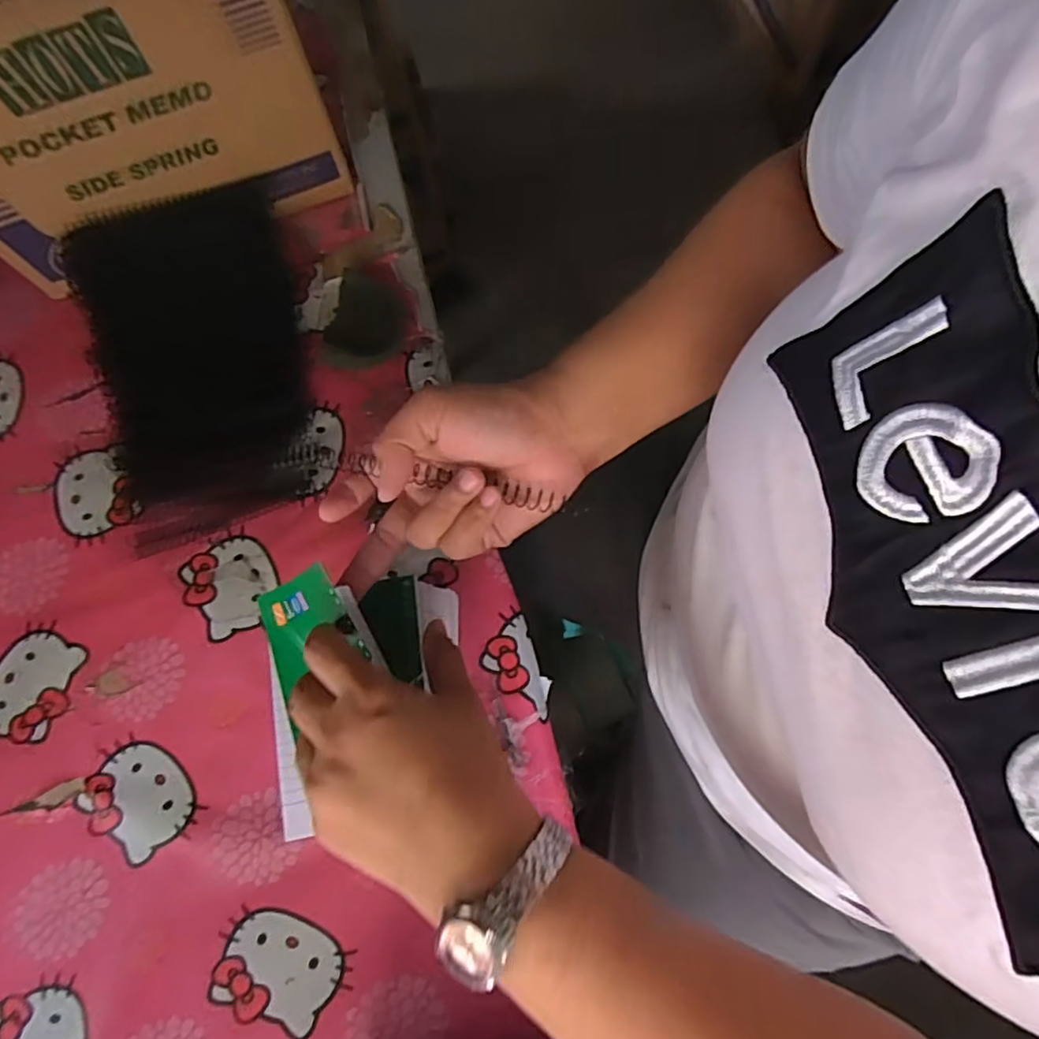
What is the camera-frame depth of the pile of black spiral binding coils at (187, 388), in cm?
51.9
